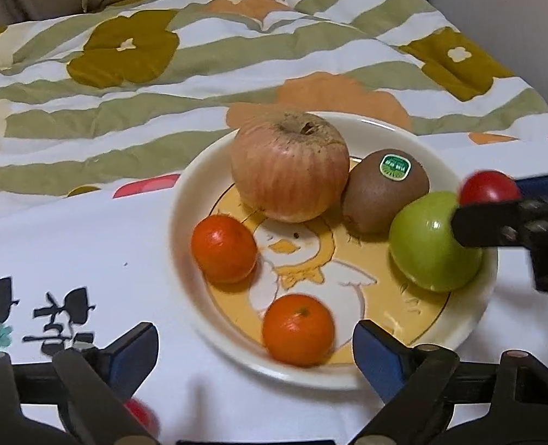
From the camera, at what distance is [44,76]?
29.06 inches

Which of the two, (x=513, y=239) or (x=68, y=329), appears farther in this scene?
(x=68, y=329)

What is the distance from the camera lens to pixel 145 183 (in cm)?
31.2

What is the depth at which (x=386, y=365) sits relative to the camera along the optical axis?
0.114 m

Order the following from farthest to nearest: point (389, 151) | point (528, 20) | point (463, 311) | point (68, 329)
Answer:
point (528, 20) > point (389, 151) > point (68, 329) > point (463, 311)

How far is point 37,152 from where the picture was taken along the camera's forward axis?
0.611 meters

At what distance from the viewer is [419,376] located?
0.285ft

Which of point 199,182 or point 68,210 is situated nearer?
point 199,182

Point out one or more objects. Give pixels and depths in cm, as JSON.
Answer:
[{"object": "kiwi", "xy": [384, 191], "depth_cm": 23.4}, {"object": "green apple", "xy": [431, 243], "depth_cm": 20.3}, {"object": "large apple", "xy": [289, 172], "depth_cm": 21.8}, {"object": "small mandarin", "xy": [298, 330], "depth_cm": 18.6}, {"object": "plate", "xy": [202, 322], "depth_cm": 18.9}]

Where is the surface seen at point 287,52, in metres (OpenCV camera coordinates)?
(0.027, -0.311, 0.701)

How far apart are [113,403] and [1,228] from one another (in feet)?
0.917

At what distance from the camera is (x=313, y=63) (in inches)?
27.20

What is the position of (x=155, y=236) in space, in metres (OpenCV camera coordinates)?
(-0.080, 0.010, 0.267)

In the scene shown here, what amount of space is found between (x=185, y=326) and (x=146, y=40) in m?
0.711

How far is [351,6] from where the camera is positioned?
2.830 feet

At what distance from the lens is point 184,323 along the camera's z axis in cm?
22.7

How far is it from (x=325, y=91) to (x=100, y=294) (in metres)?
0.527

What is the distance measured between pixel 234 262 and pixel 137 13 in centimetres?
82.1
